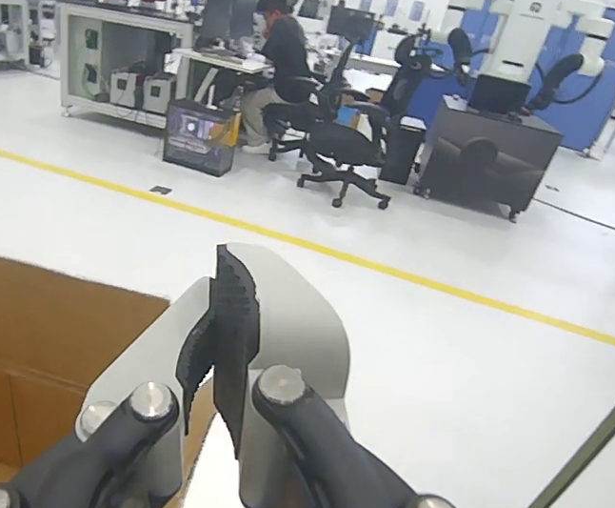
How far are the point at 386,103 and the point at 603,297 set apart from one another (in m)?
1.877

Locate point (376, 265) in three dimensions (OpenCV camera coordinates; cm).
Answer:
(35.4, 8.1, 264.8)

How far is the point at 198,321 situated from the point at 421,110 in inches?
173.35

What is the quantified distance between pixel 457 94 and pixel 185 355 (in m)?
4.477

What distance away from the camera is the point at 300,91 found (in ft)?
11.940

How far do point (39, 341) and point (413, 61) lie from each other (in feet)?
10.622

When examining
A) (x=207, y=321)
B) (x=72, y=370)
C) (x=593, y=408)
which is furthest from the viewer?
(x=593, y=408)

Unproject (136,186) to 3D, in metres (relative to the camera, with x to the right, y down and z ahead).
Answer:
(-1.091, -0.414, 2.750)

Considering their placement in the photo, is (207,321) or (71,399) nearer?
(207,321)

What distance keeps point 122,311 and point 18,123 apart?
3.746 m

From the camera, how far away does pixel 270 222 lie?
278.7cm

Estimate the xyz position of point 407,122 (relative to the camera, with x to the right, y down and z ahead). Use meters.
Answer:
(0.720, -0.975, 3.684)

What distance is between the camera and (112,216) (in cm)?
235.1

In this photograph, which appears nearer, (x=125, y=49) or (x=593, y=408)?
(x=593, y=408)

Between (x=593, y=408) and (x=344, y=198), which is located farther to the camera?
(x=344, y=198)

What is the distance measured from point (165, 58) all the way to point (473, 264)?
3.001m

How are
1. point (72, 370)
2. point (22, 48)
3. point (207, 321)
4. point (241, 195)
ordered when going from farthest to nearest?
point (22, 48)
point (241, 195)
point (72, 370)
point (207, 321)

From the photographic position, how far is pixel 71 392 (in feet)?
1.297

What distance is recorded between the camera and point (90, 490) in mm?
63

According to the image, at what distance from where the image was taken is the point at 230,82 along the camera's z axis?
3479 mm

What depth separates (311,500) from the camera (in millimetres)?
73

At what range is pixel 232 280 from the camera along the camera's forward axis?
0.114m

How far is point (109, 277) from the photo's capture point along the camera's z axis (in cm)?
186.0
